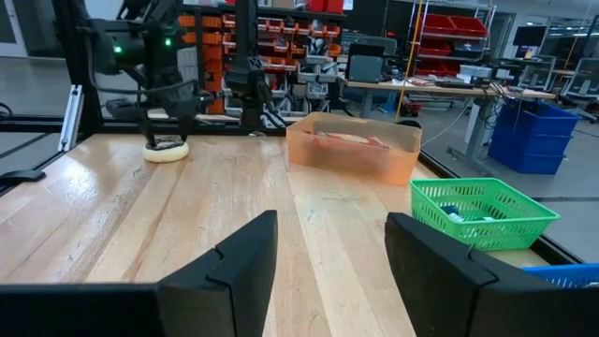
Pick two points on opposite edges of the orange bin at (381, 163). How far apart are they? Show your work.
Real size ≈ 24.9 cm
Edge pixels: (286, 133), (417, 158)
Apparent size = √((417 − 286)² + (158 − 133)²) = 133 px
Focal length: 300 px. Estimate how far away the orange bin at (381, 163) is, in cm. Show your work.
Distance from the camera = focal length × real size / apparent size = 300 × 24.9 / 133 = 56.2 cm
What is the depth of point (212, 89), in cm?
266.2
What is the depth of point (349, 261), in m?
0.364
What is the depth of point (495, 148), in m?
3.019
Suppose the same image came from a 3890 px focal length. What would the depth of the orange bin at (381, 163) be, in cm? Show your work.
Distance from the camera = focal length × real size / apparent size = 3890 × 24.9 / 133 = 728.3 cm
